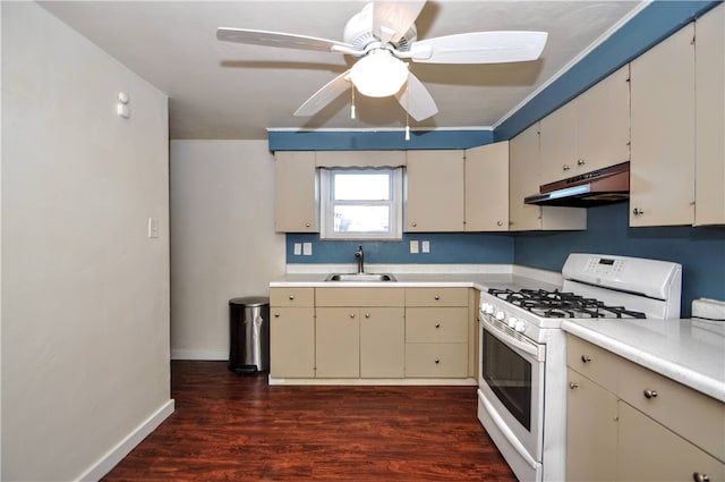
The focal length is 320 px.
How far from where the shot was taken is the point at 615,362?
1157 mm

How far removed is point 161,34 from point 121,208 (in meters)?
0.97

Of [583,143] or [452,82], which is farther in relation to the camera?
[452,82]

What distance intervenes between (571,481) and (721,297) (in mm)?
994

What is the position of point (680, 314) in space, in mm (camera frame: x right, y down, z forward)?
(1483, 344, 1515)

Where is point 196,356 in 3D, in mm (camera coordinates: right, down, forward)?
(-1730, 1205, 3383)

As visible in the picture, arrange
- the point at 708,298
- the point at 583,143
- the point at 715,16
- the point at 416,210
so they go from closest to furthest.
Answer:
the point at 715,16 → the point at 708,298 → the point at 583,143 → the point at 416,210

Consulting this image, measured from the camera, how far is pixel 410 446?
77.8 inches

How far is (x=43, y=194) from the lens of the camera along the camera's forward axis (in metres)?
1.43

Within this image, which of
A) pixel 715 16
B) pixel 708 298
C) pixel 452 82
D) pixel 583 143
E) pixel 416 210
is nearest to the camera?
pixel 715 16

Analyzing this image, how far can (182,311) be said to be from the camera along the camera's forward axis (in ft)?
11.1

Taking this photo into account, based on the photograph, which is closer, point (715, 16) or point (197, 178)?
point (715, 16)

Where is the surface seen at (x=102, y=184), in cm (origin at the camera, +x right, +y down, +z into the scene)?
(-141, -31, 176)

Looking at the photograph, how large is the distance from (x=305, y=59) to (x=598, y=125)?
5.30ft

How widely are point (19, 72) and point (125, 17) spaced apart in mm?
490

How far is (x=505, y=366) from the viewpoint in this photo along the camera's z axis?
184 cm

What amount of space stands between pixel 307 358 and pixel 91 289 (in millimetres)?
1601

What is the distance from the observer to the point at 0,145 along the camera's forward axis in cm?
126

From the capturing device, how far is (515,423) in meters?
1.69

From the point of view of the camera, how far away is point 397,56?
4.32 ft

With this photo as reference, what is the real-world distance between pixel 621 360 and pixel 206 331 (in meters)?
3.44

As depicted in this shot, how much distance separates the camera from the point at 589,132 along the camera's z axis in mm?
1743

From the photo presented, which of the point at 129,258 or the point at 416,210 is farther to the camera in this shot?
the point at 416,210
